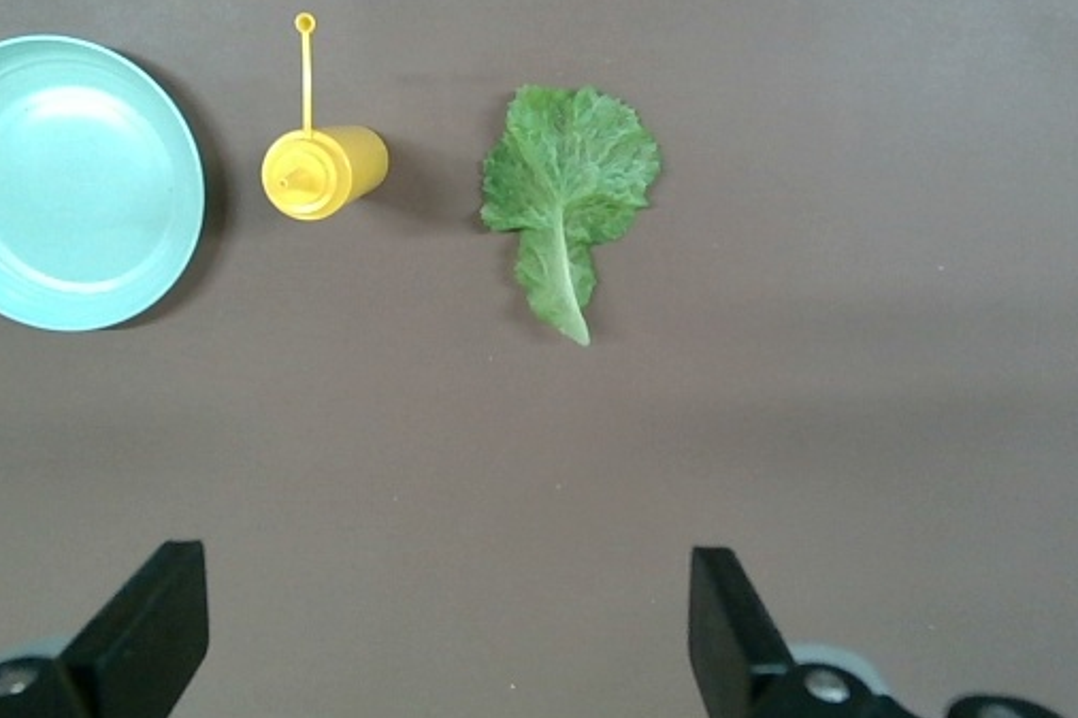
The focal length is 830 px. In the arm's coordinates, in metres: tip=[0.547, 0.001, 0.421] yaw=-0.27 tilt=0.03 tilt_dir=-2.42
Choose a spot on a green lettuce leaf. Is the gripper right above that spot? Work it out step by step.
Green lettuce leaf: at (574, 165)
Where the gripper would land: (499, 265)
Error right in the picture ≈ 0.051 m
Error up in the picture ≈ 0.070 m
Picture right, in the arm's axes = (cos(yaw), sin(yaw)) = (cos(-0.27), sin(-0.27)) = (0.964, -0.267)
Picture up, in the arm's axes = (-sin(yaw), cos(yaw)) = (0.267, 0.964)
Move = error right * picture right + error up * picture up = 0.051 * (0.964, -0.267) + 0.070 * (0.267, 0.964) = (0.068, 0.054) m
New position = tip + move = (0.547, 0.001) + (0.068, 0.054) = (0.615, 0.055) m
Distance to move = sqrt(0.068^2 + 0.054^2) = 0.087 m
Lined up (within 0.02 m)? 0.087 >= 0.02, so no
